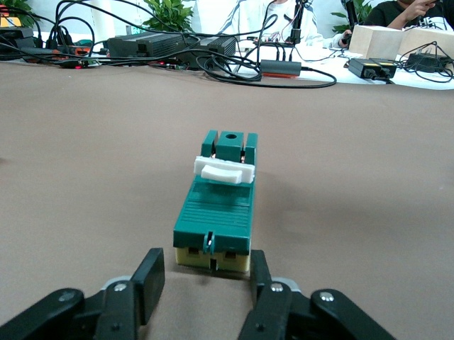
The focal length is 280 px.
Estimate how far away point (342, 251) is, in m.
0.179
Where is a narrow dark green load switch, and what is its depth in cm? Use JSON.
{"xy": [213, 226], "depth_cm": 15.4}
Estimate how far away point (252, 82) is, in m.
0.554
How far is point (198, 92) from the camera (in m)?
0.486
